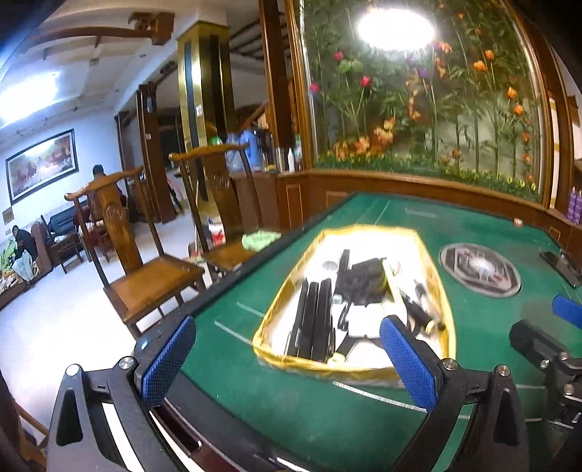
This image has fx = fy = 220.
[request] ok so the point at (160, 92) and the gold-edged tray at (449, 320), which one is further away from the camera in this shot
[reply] point at (160, 92)
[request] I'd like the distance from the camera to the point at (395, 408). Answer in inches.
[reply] 5.7
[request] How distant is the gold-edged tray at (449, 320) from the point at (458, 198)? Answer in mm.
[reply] 1297
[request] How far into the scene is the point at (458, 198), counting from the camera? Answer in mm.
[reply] 1036
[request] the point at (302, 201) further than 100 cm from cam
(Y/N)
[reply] Y
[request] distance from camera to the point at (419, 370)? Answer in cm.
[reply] 6.3
